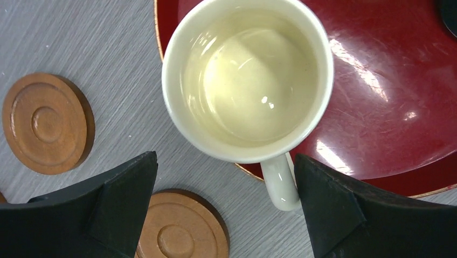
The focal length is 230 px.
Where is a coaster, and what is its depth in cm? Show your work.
Pixel: (48, 115)
Edge pixels: (32, 74), (64, 171)
Apparent size = sqrt((64 - 32)^2 + (171 - 74)^2) = 102 px
Actual size: about 10.8 cm
Distance = focal length * actual size / apparent size = 230 * 10.8 / 102 = 24.4 cm
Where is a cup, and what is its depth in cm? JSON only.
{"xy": [248, 68], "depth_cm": 13.9}
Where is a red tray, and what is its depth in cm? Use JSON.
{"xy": [383, 137], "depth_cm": 18.8}
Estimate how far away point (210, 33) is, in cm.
12.9
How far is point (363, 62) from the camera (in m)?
0.184
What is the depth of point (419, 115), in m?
0.180
